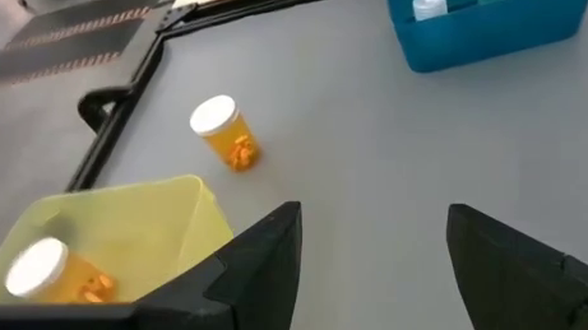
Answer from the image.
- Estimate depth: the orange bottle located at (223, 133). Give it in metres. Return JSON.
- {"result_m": 0.400}
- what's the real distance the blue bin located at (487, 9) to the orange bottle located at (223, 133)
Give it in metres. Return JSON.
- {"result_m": 0.272}
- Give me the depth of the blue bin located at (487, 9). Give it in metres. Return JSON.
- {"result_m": 0.358}
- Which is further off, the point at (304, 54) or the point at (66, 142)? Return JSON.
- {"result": "point at (66, 142)"}
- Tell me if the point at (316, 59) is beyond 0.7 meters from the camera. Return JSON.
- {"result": false}
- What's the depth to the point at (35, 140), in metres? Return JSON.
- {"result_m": 2.572}
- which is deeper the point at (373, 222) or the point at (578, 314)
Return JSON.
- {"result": "point at (373, 222)"}
